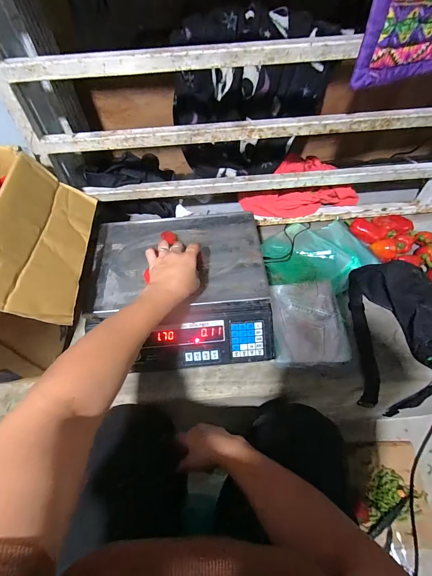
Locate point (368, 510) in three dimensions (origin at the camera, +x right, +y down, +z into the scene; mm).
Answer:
(386, 565, 763)

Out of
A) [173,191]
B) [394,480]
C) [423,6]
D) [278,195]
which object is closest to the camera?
[423,6]

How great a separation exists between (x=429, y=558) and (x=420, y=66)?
3.466ft

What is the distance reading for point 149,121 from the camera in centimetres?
73.8

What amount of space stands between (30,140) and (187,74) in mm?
328

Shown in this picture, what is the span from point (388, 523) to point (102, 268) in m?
0.91

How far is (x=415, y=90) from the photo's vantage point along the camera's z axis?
31.55 inches

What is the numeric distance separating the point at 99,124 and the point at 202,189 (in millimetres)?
318

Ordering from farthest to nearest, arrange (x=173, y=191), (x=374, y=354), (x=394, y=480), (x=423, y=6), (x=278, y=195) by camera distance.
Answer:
(x=394, y=480) → (x=278, y=195) → (x=173, y=191) → (x=374, y=354) → (x=423, y=6)

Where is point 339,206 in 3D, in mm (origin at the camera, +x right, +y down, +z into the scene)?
(309, -204, 734)

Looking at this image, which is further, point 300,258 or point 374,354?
point 300,258

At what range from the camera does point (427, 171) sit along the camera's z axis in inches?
25.48

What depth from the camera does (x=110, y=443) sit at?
473mm

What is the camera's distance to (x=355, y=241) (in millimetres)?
685

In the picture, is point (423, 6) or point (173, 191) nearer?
point (423, 6)

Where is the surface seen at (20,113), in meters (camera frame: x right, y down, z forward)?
(-0.327, -0.292, 0.483)

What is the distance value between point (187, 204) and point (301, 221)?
29.3cm

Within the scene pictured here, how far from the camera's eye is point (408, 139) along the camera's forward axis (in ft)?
2.49

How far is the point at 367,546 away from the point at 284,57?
63.7cm

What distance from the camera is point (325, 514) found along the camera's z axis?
338 millimetres

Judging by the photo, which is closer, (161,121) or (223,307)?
(223,307)

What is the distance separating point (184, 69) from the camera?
45.0 cm

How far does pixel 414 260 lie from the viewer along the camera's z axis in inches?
25.72
